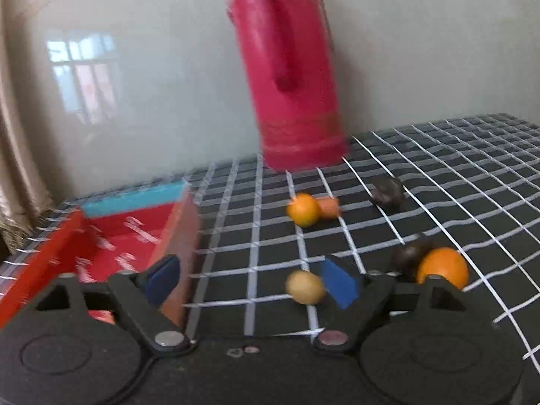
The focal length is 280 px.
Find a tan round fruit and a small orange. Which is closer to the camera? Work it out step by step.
Tan round fruit: pixel (304, 287), depth ≈ 18.6 cm
Small orange: pixel (303, 209), depth ≈ 27.8 cm
Compare the depths: 18.6 < 27.8
Closer to the camera: tan round fruit
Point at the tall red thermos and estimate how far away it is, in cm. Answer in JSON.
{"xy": [289, 63], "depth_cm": 35.4}
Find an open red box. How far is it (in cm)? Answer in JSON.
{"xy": [181, 238], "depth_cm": 25.0}
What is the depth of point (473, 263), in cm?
17.2
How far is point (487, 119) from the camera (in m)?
0.467
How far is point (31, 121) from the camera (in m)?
0.549
